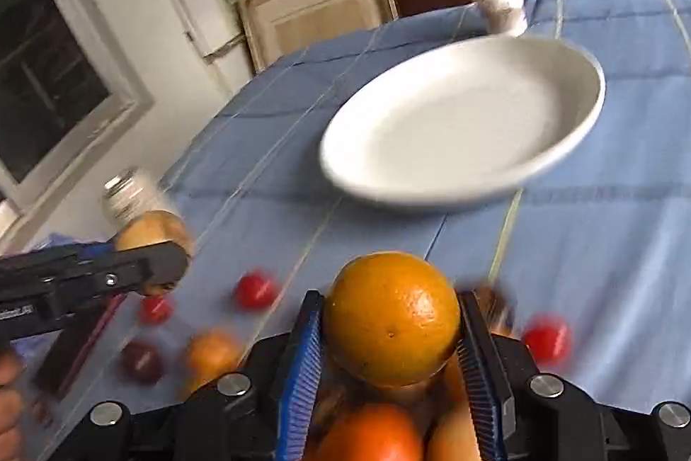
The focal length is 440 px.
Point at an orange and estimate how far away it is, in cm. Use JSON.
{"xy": [391, 319], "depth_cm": 10.2}
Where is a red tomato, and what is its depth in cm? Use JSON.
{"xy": [549, 341], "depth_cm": 19.5}
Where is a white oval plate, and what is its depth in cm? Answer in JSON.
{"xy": [466, 121], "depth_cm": 39.6}
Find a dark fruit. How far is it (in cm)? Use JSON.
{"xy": [139, 357], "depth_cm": 27.8}
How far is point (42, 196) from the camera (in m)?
1.053
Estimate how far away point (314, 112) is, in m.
0.554
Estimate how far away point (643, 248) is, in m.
0.231
